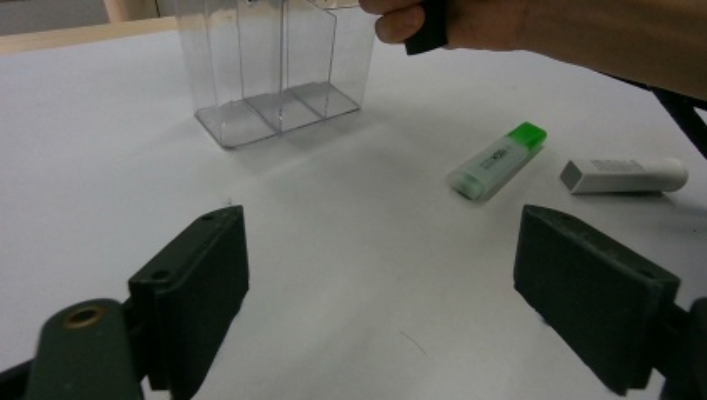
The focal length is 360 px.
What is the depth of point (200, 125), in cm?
26.5
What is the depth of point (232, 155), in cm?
24.5
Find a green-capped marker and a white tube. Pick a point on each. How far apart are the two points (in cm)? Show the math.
Green-capped marker: pixel (499, 159), depth ≈ 26.2 cm
White tube: pixel (626, 175), depth ≈ 25.8 cm
Gap in the image plane ≈ 9.1 cm
Depth gap = 26.2 - 25.8 = 0.4 cm
Distance = sqrt(gap in the image plane^2 + depth gap^2) = sqrt(9.1^2 + 0.4^2) = 9.1 cm
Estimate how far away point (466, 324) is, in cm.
17.7
